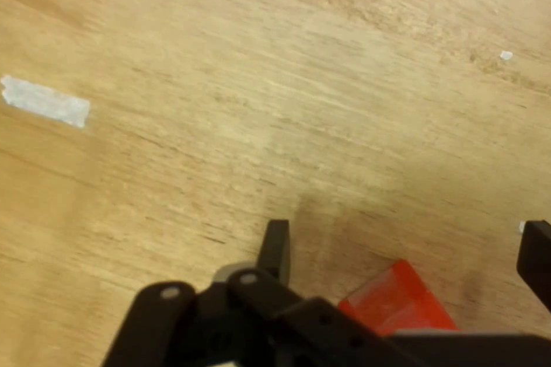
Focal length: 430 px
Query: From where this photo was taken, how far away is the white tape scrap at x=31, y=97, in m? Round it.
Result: 0.19 m
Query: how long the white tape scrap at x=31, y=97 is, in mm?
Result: 39 mm
